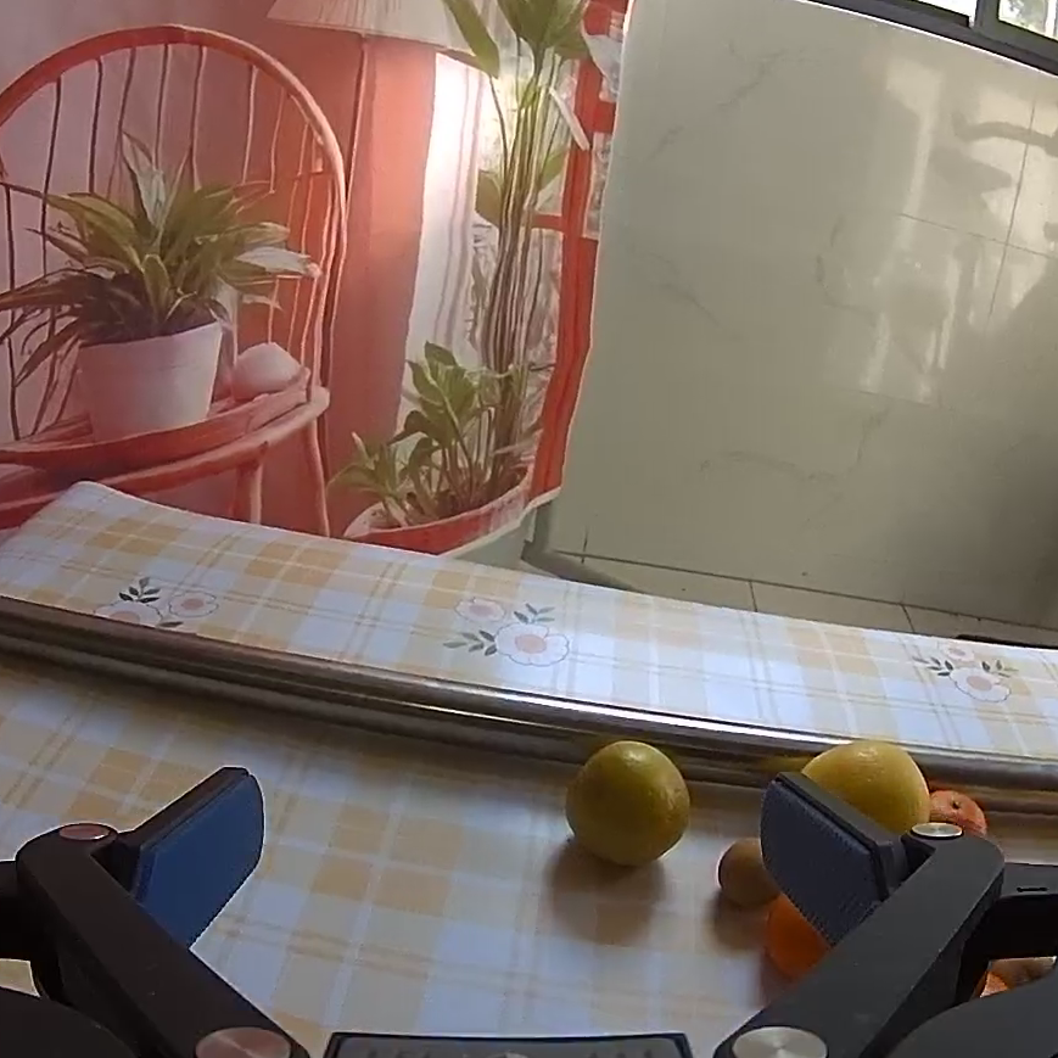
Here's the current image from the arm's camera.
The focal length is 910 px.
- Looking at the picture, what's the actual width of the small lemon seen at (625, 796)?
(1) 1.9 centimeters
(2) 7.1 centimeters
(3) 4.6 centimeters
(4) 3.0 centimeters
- (3)
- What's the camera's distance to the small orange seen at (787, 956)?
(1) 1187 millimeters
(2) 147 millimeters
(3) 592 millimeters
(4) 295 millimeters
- (4)
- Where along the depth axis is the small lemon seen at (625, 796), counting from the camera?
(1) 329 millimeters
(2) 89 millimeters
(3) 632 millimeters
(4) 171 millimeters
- (1)
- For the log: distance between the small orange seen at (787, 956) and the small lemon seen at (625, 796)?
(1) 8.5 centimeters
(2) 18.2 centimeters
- (1)
